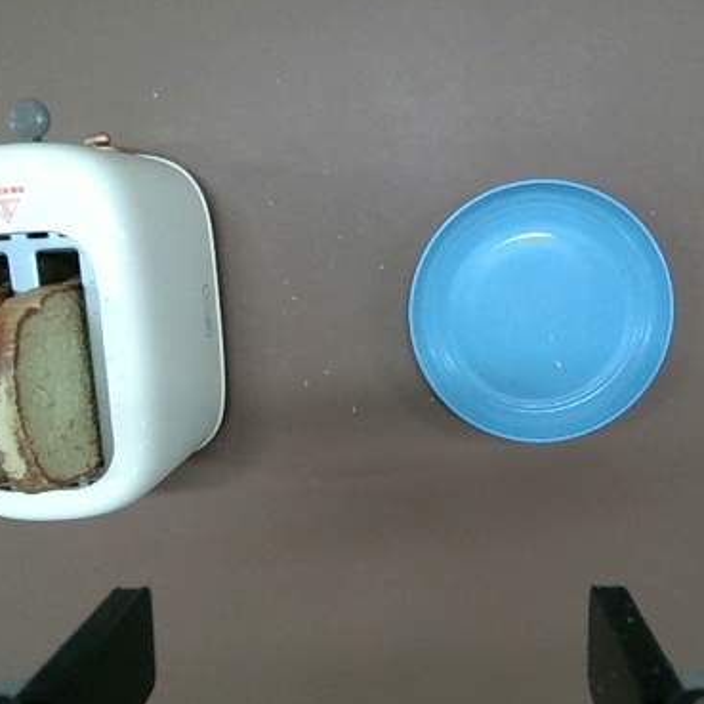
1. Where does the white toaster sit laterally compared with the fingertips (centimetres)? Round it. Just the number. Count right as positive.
-15
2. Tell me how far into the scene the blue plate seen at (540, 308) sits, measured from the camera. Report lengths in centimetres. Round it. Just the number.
57
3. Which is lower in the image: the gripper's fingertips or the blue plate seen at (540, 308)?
the gripper's fingertips
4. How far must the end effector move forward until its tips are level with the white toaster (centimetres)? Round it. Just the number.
28
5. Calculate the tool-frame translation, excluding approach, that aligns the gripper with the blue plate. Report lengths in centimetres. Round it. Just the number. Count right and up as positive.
(10, 4)
